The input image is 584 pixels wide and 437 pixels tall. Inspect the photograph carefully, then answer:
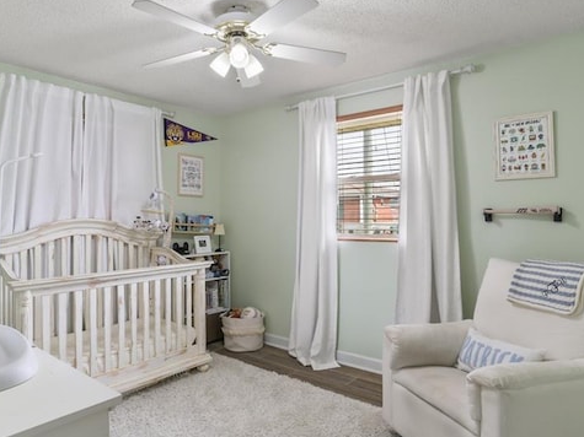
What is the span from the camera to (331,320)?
3.24 metres

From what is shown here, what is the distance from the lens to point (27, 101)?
267 cm

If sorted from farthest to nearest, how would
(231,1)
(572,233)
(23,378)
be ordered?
1. (572,233)
2. (231,1)
3. (23,378)

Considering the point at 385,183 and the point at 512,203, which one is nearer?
the point at 512,203

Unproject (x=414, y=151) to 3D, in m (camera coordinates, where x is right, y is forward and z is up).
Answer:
(0.87, 2.90, 0.47)

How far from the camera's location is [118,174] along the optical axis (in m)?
3.20

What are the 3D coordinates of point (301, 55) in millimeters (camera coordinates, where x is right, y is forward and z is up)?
(47, 2158, 868)

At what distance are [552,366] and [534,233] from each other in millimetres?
1142

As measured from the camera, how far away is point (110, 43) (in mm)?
2396

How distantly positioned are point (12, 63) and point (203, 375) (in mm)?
2590

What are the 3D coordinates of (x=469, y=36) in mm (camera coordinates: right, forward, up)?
(1041, 2470, 1078)

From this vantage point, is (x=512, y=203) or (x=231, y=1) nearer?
(x=231, y=1)

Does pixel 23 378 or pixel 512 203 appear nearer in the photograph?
pixel 23 378

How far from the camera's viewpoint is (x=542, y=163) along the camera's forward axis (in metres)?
2.52

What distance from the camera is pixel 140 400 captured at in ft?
8.00

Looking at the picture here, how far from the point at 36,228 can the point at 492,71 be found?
3255 millimetres

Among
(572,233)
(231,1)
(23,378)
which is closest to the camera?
(23,378)

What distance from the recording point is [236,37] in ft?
6.75

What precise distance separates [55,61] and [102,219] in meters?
1.16

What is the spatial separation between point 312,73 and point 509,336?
7.10 feet

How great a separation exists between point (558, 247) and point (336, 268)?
1.48 metres

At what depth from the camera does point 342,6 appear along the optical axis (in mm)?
2086

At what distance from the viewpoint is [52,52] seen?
2479 millimetres
